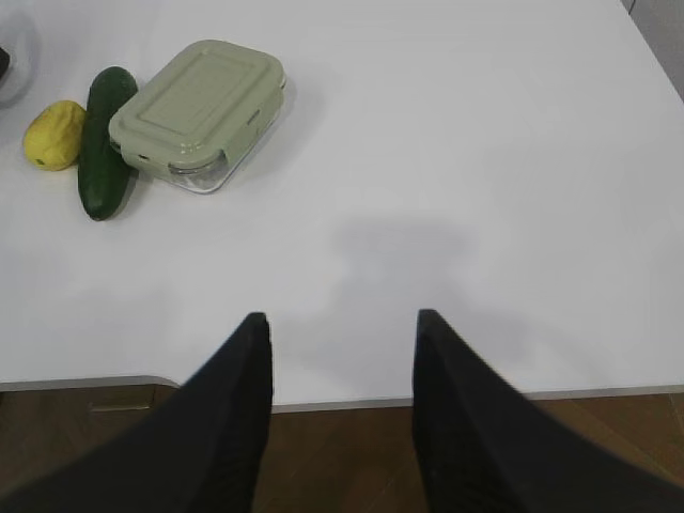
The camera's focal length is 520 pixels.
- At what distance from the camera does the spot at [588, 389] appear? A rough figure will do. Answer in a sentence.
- The spot at [588, 389] appears at a camera distance of 334 mm.
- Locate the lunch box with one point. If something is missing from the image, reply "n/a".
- [200, 112]
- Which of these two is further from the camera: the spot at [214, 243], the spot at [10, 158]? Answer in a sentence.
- Between the spot at [214, 243] and the spot at [10, 158], the greater distance from the camera belongs to the spot at [10, 158].
